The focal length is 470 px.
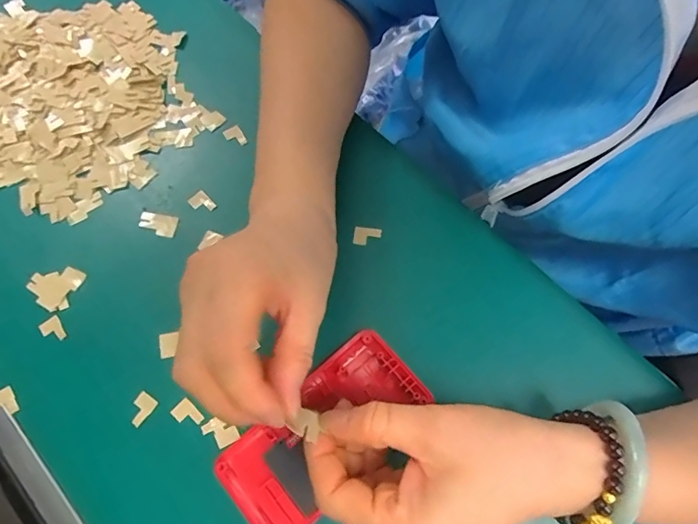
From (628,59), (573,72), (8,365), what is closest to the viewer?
(628,59)

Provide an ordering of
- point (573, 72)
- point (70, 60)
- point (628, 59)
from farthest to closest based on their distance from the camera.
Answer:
1. point (70, 60)
2. point (573, 72)
3. point (628, 59)

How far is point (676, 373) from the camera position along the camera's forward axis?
473 millimetres

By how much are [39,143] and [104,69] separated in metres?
0.078

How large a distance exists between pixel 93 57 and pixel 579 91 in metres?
0.358

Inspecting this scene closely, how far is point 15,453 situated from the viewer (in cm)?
28.3

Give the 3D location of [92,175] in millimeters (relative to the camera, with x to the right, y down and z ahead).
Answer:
(-186, -62, 345)

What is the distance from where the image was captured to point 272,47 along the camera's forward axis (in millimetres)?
329

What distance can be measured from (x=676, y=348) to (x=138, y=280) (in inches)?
16.96

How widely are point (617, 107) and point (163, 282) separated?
281 mm

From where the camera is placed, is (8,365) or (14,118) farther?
(14,118)

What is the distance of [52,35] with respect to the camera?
0.386 meters

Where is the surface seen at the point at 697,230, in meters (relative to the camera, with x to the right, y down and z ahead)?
(0.174, -0.015, 0.234)

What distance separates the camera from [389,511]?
18.2 cm

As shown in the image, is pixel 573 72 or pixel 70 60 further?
pixel 70 60

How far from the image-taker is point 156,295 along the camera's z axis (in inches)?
12.48

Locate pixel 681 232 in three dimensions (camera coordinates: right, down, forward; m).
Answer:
(0.170, -0.015, 0.241)

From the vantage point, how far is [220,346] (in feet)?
0.575

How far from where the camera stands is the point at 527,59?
0.244 metres

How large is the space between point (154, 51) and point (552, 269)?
35.6cm

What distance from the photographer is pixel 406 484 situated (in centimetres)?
19.1

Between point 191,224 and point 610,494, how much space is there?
287 millimetres

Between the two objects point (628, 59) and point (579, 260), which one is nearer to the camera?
point (628, 59)
